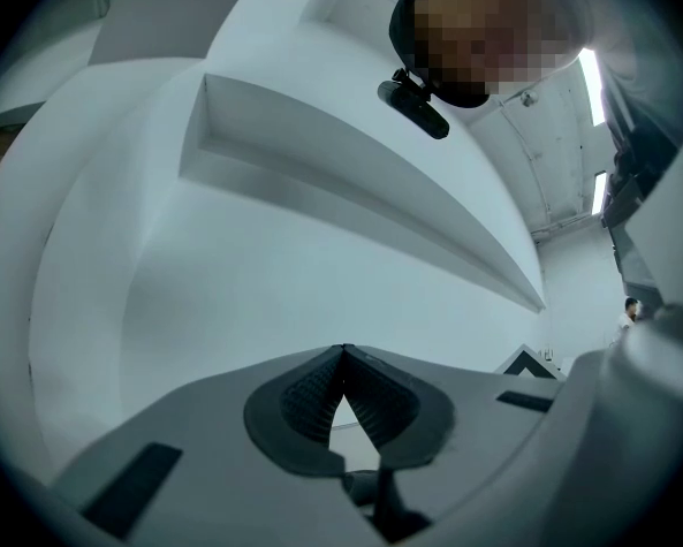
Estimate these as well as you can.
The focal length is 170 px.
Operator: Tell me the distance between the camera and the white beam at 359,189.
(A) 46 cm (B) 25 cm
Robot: (A)
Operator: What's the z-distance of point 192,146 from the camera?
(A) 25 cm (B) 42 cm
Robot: (A)
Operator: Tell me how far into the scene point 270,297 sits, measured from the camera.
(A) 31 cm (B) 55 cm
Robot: (A)
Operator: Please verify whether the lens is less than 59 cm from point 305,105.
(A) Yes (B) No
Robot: (A)
